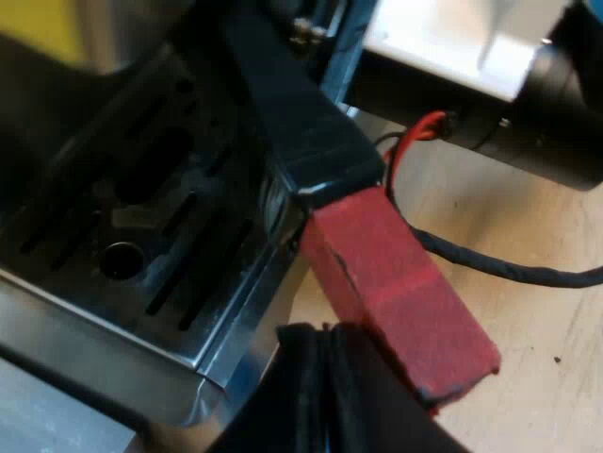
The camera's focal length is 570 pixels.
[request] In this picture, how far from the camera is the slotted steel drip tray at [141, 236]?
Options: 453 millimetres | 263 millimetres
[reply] 263 millimetres
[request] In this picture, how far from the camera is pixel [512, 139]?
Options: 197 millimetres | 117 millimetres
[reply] 197 millimetres
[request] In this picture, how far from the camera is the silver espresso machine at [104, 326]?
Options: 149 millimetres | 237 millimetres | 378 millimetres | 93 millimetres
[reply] 237 millimetres
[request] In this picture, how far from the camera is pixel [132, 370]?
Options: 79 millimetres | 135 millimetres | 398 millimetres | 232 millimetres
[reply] 232 millimetres
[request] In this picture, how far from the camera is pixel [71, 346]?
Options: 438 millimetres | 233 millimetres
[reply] 233 millimetres
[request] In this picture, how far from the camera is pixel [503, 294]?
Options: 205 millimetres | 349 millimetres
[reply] 349 millimetres
